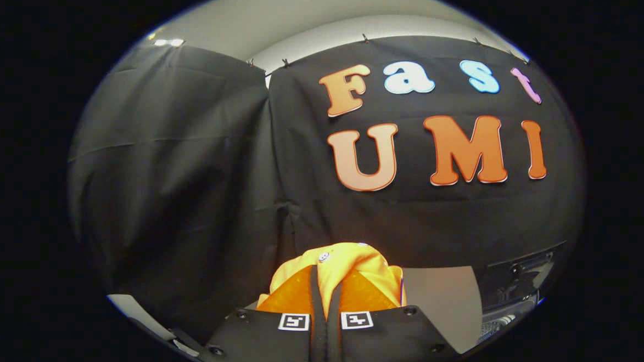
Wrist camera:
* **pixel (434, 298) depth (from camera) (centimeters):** 20.5
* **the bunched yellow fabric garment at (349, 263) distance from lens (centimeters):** 11.5
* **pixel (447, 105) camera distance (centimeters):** 54.1
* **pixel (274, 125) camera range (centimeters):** 87.1
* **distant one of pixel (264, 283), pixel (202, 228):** pixel (264, 283)
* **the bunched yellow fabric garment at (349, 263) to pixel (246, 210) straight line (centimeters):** 69.6
